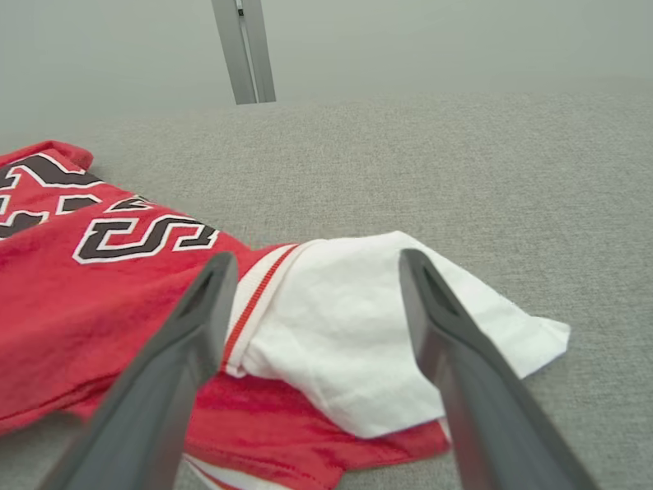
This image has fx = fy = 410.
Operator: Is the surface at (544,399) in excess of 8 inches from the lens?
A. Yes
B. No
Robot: B. No
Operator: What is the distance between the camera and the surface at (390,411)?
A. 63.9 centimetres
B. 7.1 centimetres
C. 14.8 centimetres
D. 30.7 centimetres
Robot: C. 14.8 centimetres
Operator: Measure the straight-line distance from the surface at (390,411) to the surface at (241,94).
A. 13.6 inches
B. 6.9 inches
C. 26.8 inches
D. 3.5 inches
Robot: C. 26.8 inches
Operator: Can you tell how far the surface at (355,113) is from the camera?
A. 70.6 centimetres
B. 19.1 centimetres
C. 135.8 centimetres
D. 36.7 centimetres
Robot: D. 36.7 centimetres
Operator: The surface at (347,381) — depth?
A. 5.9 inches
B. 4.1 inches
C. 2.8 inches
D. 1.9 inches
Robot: A. 5.9 inches
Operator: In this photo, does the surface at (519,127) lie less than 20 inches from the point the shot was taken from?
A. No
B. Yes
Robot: B. Yes
